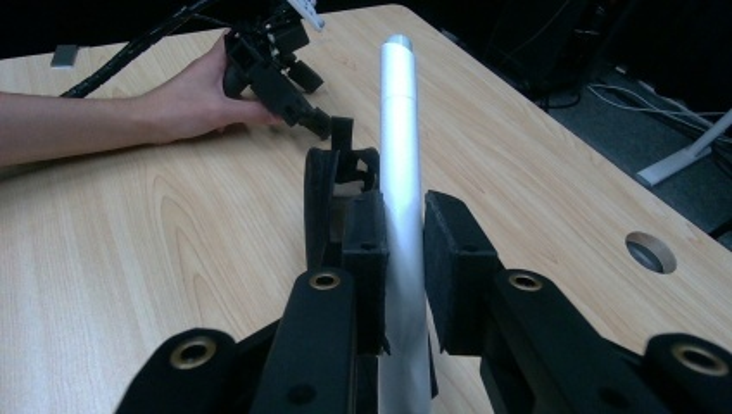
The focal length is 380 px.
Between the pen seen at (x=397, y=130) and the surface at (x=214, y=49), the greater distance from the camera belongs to the surface at (x=214, y=49).
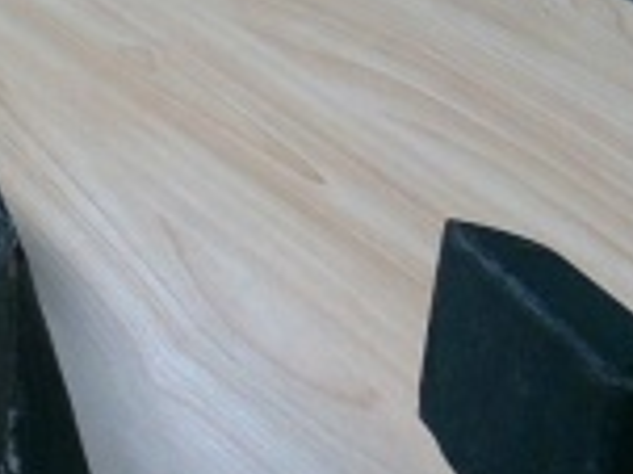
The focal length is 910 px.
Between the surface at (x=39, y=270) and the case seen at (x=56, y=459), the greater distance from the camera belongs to the surface at (x=39, y=270).
